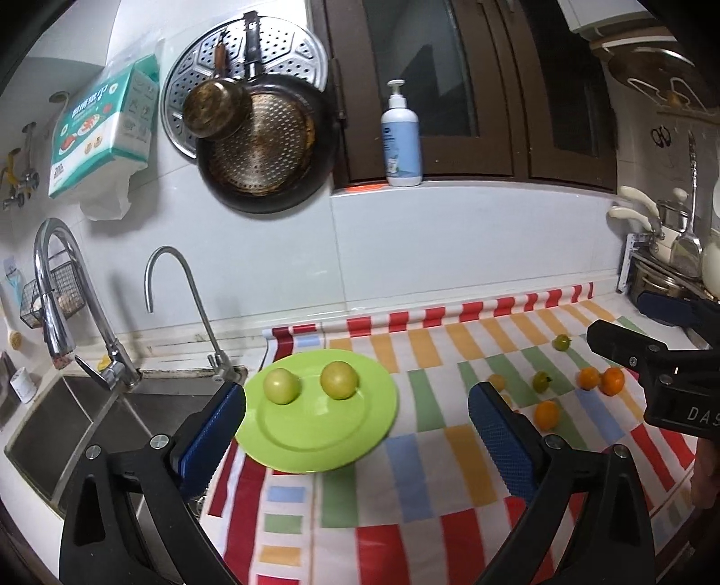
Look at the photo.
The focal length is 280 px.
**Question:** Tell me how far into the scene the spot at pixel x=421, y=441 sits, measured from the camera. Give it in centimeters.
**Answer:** From where the picture was taken, the spot at pixel x=421, y=441 is about 28.6 centimeters away.

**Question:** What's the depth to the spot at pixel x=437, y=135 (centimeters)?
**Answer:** The estimated depth of the spot at pixel x=437, y=135 from the camera is 43.1 centimeters.

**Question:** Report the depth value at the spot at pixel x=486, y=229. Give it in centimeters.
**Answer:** The spot at pixel x=486, y=229 lies at roughly 44.4 centimeters from the camera.

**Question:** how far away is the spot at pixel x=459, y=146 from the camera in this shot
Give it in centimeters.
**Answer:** Along the camera's viewing axis, the spot at pixel x=459, y=146 is 43.7 centimeters out.

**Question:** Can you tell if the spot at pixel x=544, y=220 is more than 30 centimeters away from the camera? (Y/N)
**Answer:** Y.

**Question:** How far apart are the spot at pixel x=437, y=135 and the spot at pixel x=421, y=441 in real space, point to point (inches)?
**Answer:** In the real scene, the spot at pixel x=437, y=135 and the spot at pixel x=421, y=441 are separated by 19.8 inches, point to point.

